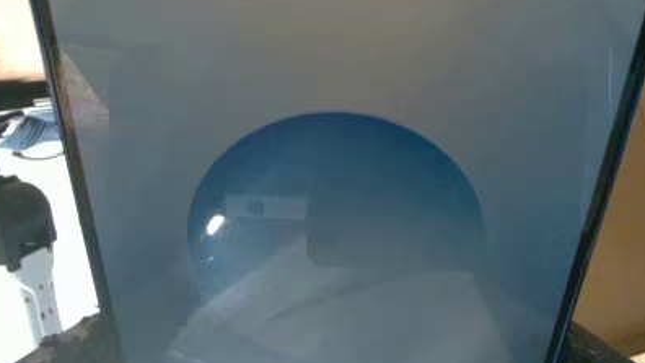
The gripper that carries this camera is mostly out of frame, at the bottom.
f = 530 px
[request] The phone at column 349, row 44: nearer than 4 inches to the end effector's fingertips? Yes or no?
[reply] yes
